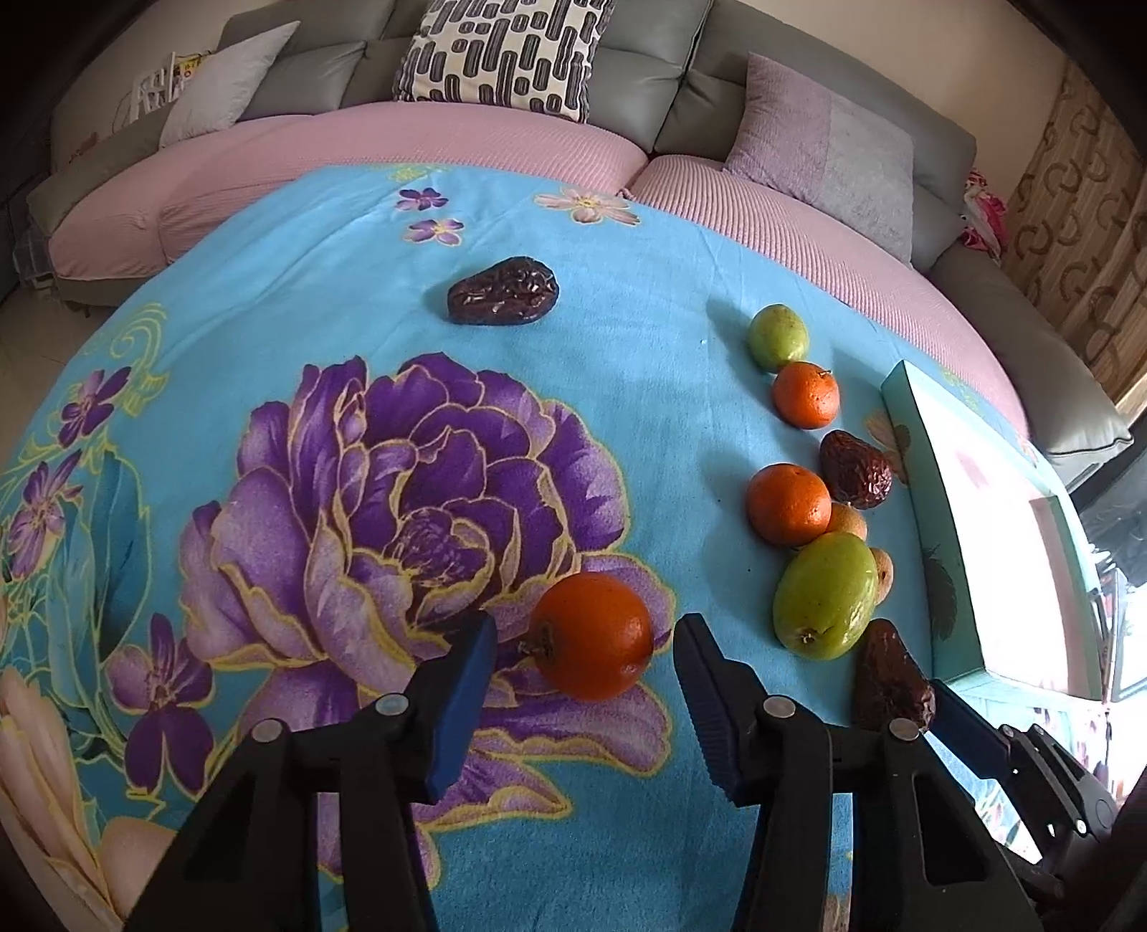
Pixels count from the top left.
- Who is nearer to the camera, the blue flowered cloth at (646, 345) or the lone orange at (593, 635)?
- That would be the lone orange.
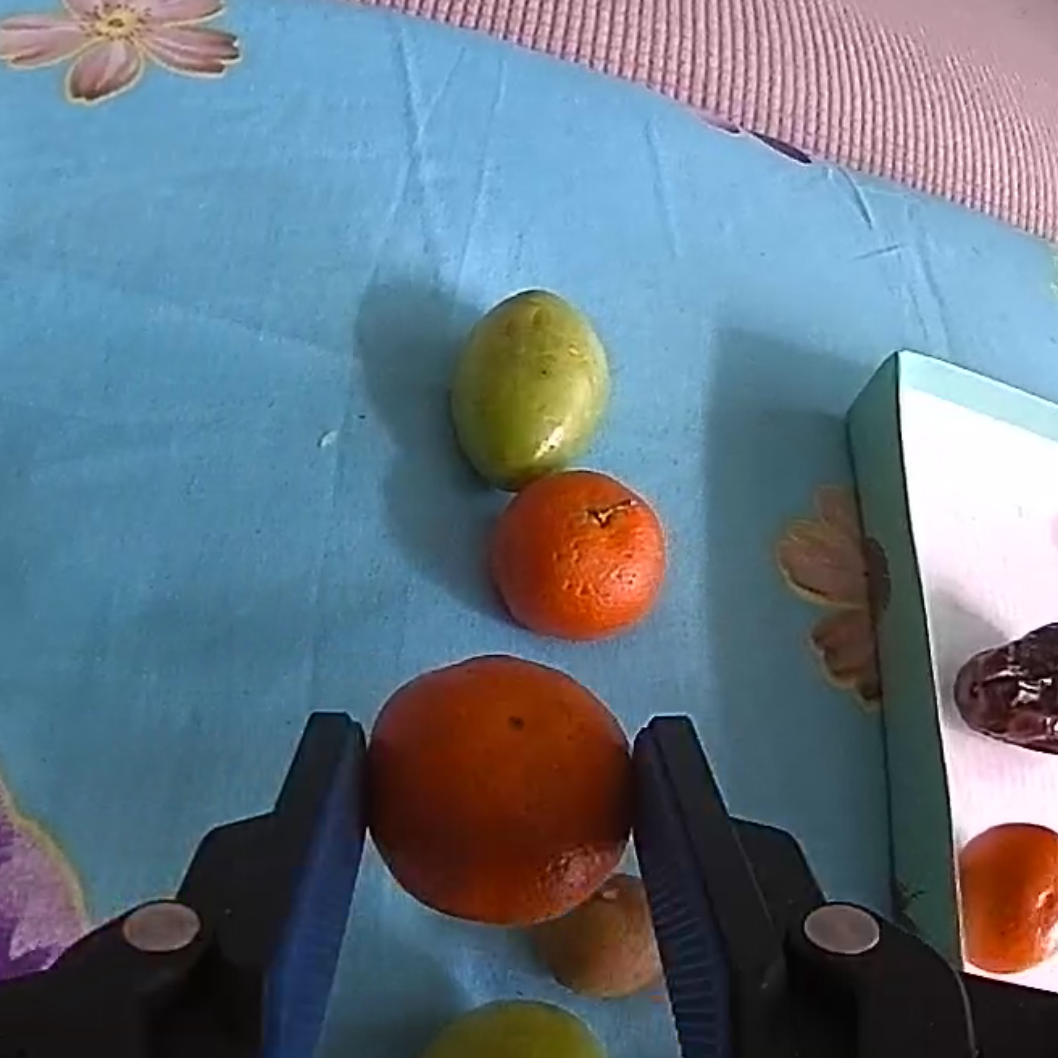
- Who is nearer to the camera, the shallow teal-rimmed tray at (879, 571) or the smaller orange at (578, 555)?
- That would be the smaller orange.
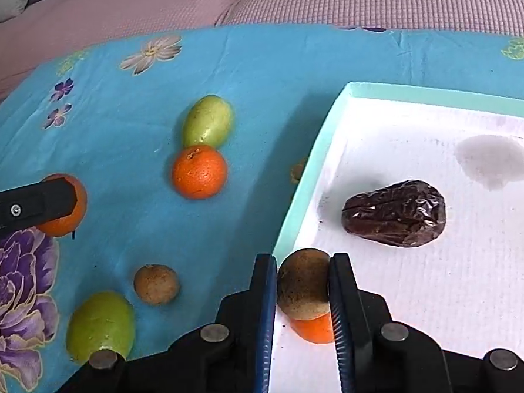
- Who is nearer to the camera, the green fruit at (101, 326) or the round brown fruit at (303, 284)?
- That would be the round brown fruit.
